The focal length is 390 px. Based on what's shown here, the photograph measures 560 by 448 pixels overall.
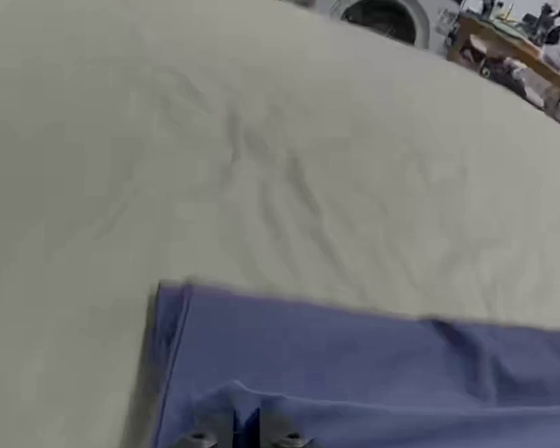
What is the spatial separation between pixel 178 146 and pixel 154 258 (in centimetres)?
11.6

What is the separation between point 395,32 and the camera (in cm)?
154.3

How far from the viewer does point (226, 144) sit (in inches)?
12.78

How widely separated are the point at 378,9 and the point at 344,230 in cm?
153.0

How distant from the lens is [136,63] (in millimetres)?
381

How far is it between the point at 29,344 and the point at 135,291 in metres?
0.065

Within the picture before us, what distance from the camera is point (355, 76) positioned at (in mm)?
601

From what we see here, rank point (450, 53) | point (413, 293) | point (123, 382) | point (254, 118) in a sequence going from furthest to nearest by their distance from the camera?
point (450, 53) > point (254, 118) > point (413, 293) > point (123, 382)

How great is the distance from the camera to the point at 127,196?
24.5 centimetres

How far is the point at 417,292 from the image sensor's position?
28.1 cm

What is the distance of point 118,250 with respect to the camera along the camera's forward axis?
0.703 ft

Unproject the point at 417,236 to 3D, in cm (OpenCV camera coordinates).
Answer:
(12.1, 1.0, 33.1)

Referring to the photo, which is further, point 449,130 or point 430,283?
point 449,130

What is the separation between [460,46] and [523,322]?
5.709 feet

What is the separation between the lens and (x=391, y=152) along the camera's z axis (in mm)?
436

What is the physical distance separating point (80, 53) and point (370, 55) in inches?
23.27

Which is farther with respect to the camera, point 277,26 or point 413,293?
point 277,26

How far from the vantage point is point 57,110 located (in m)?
0.282

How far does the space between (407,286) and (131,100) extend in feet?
0.930

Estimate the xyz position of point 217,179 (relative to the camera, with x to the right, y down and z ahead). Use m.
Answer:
(-0.046, -0.034, 0.289)

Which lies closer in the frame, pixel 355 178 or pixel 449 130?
pixel 355 178

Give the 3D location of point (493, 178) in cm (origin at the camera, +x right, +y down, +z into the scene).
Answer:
(31.0, -6.7, 51.1)

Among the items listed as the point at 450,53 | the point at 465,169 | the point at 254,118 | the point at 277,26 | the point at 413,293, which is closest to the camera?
the point at 413,293
